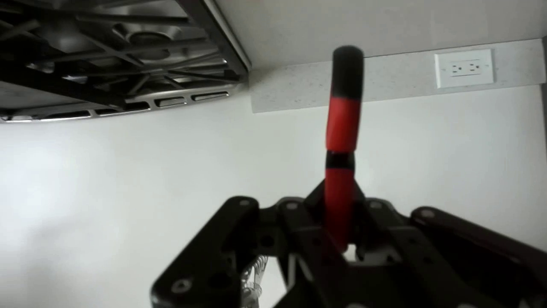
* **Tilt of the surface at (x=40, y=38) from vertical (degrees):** 89
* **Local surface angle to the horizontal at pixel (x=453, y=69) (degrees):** 83
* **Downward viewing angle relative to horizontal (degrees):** 0
